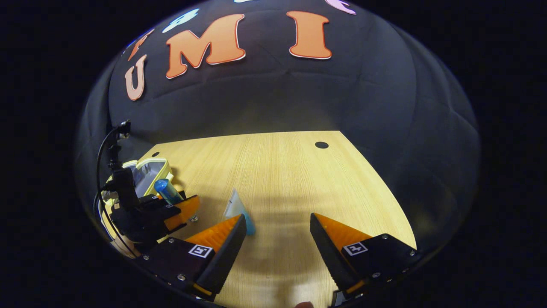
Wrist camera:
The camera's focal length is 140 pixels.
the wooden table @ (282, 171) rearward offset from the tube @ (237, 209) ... 0.210 m
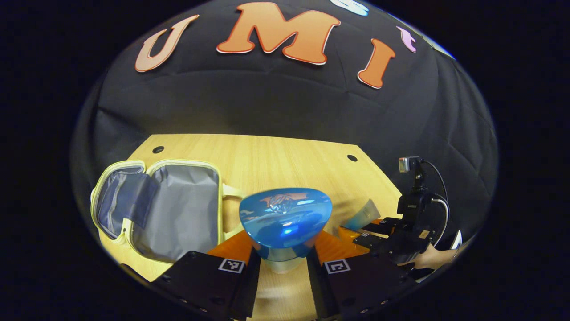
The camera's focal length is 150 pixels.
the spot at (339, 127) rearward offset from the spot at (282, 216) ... 0.568 m
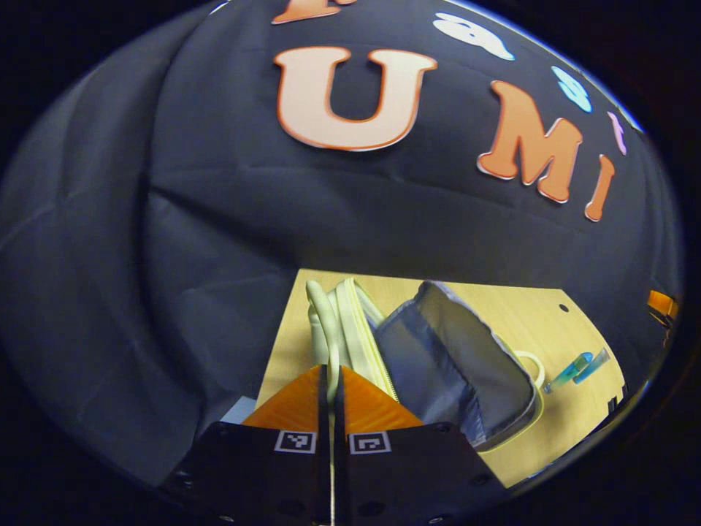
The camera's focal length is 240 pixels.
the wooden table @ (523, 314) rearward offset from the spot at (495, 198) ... 0.093 m
